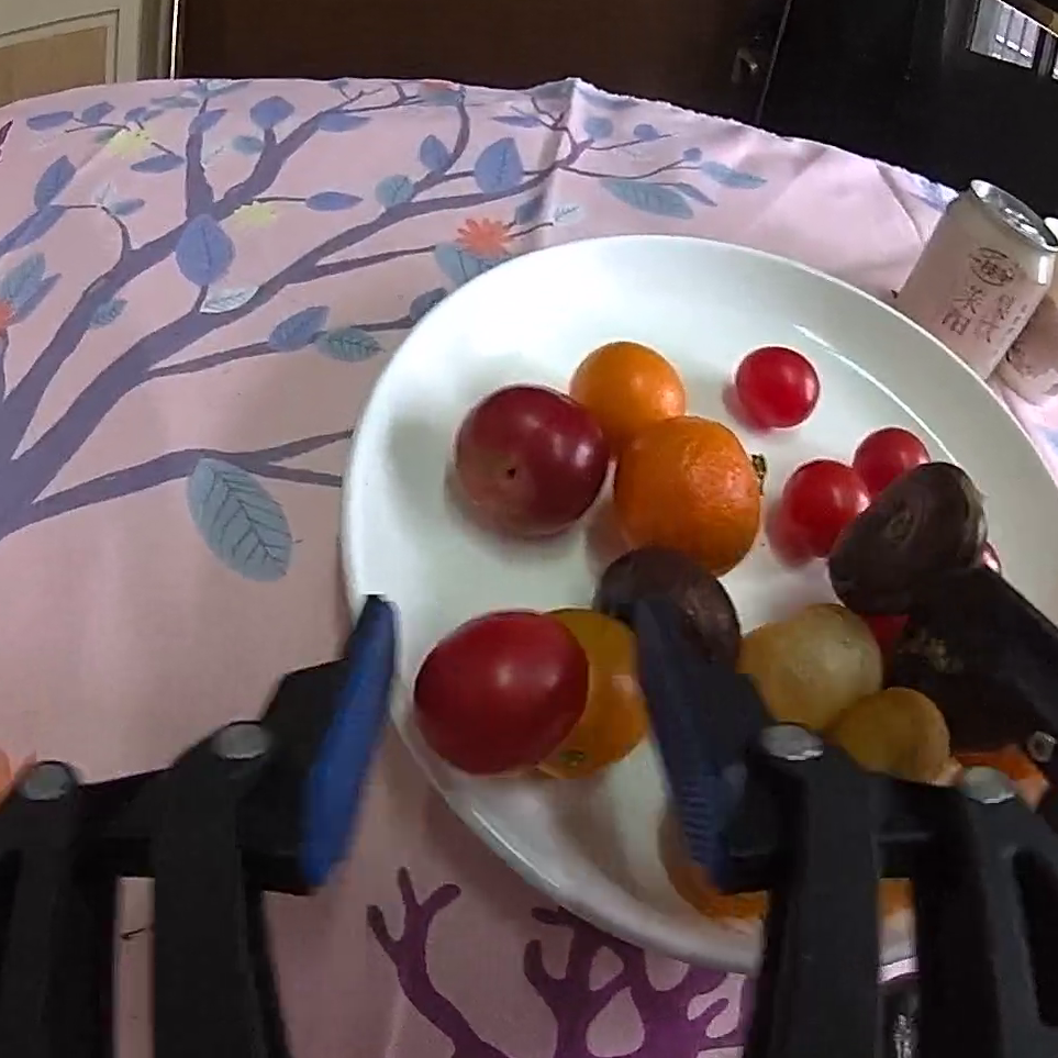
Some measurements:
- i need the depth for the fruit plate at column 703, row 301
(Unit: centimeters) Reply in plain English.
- In camera coordinates, the fruit plate at column 703, row 301 has a depth of 25.6 centimeters.
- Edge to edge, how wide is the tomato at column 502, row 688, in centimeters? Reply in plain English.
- The width of the tomato at column 502, row 688 is 3.0 centimeters.
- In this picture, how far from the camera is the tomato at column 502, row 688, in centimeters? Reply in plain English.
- From where the picture was taken, the tomato at column 502, row 688 is about 10.5 centimeters away.
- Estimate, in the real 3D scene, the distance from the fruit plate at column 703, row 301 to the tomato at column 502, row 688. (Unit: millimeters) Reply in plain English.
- The fruit plate at column 703, row 301 and the tomato at column 502, row 688 sit about 195 millimeters from each other.
